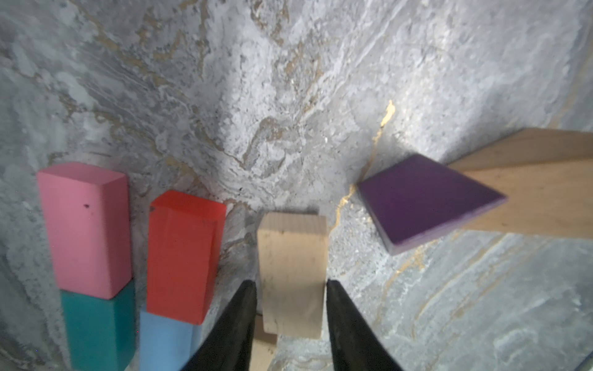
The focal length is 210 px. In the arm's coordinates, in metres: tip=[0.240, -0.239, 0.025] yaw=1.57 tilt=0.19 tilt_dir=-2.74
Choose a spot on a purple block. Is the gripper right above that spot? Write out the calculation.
Purple block: pixel (421, 198)
Where the gripper would land: (292, 292)
Error right in the image ≈ 0.042 m
Error up in the image ≈ 0.050 m
Image right, in the arm's axes = (cos(yaw), sin(yaw)) = (cos(1.57), sin(1.57)) = (0.001, 1.000)
Image up, in the arm's axes = (-sin(yaw), cos(yaw)) = (-1.000, 0.001)
Move = error right * image right + error up * image up = 0.042 * (0.001, 1.000) + 0.050 * (-1.000, 0.001) = (-0.050, 0.042) m
New position = tip + move = (0.240, -0.239) + (-0.050, 0.042) = (0.190, -0.197) m
Distance to move = sqrt((-0.050)^2 + 0.042^2) = 0.065 m
Lined up (within 0.02 m)? 0.065 >= 0.02, so no
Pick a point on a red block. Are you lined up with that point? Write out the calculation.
Red block: pixel (186, 224)
Where the gripper would land: (292, 292)
Error right in the image ≈ -0.045 m
Error up in the image ≈ 0.032 m
Image right, in the arm's axes = (cos(yaw), sin(yaw)) = (cos(1.57), sin(1.57)) = (0.001, 1.000)
Image up, in the arm's axes = (-sin(yaw), cos(yaw)) = (-1.000, 0.001)
Move = error right * image right + error up * image up = -0.045 * (0.001, 1.000) + 0.032 * (-1.000, 0.001) = (-0.032, -0.045) m
New position = tip + move = (0.240, -0.239) + (-0.032, -0.045) = (0.208, -0.284) m
Distance to move = sqrt((-0.032)^2 + (-0.045)^2) = 0.055 m
Lined up (within 0.02 m)? 0.055 >= 0.02, so no
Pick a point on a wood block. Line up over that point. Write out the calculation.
Wood block: pixel (293, 242)
Where the gripper would land: (292, 292)
Error right in the image ≈ 0.001 m
Error up in the image ≈ 0.029 m
Image right, in the arm's axes = (cos(yaw), sin(yaw)) = (cos(1.57), sin(1.57)) = (0.001, 1.000)
Image up, in the arm's axes = (-sin(yaw), cos(yaw)) = (-1.000, 0.001)
Move = error right * image right + error up * image up = 0.001 * (0.001, 1.000) + 0.029 * (-1.000, 0.001) = (-0.029, 0.001) m
New position = tip + move = (0.240, -0.239) + (-0.029, 0.001) = (0.211, -0.238) m
Distance to move = sqrt((-0.029)^2 + 0.001^2) = 0.029 m
Lined up already (within 0.02 m)? 0.029 >= 0.02, so no
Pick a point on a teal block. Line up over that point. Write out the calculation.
Teal block: pixel (99, 320)
Where the gripper would land: (292, 292)
Error right in the image ≈ -0.102 m
Error up in the image ≈ -0.024 m
Image right, in the arm's axes = (cos(yaw), sin(yaw)) = (cos(1.57), sin(1.57)) = (0.001, 1.000)
Image up, in the arm's axes = (-sin(yaw), cos(yaw)) = (-1.000, 0.001)
Move = error right * image right + error up * image up = -0.102 * (0.001, 1.000) + (-0.024) * (-1.000, 0.001) = (0.024, -0.102) m
New position = tip + move = (0.240, -0.239) + (0.024, -0.102) = (0.264, -0.341) m
Distance to move = sqrt(0.024^2 + (-0.102)^2) = 0.105 m
Lined up already (within 0.02 m)? 0.105 >= 0.02, so no
